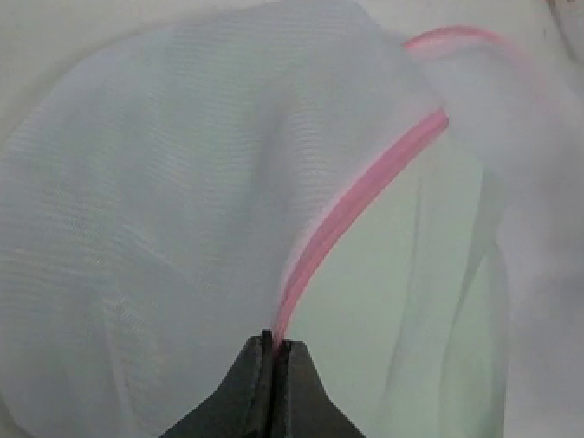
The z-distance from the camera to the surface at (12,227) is 0.237 meters.
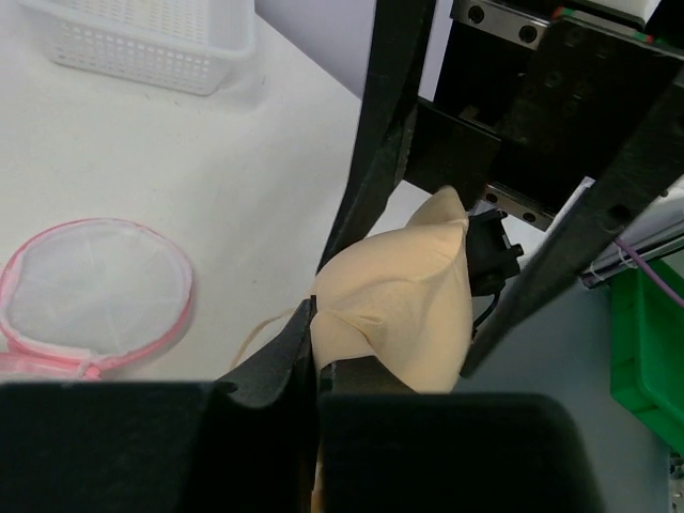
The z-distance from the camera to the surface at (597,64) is 0.131 meters.
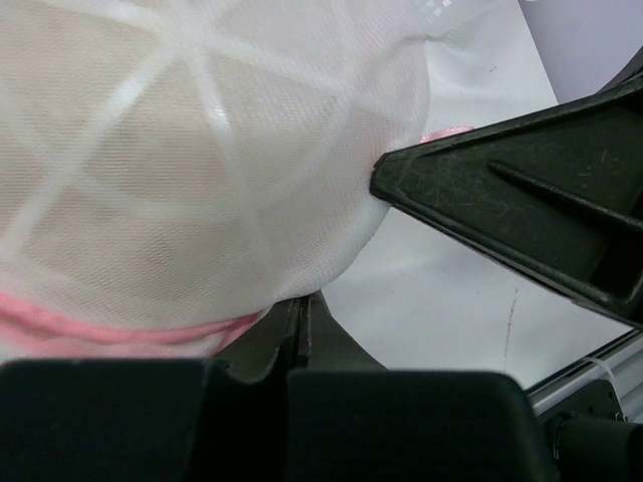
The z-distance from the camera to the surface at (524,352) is 0.357 meters.
